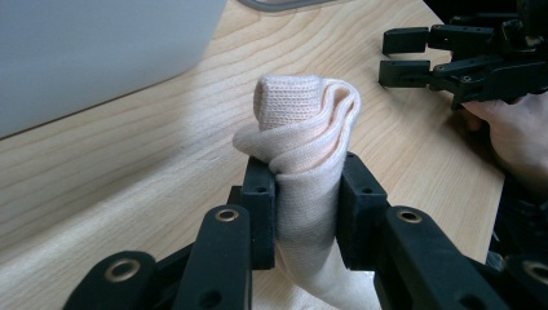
distance from camera to the cloth at <304, 123> (cm): 8.2
range to the spot at <330, 190> (cm): 8.5
real distance the cloth at <304, 123> to the spot at <330, 190> (cm): 2.2
true distance the spot at <316, 153> to the spot at <47, 105> (cm): 10.4
camera depth of the spot at <61, 16> (cm): 7.8
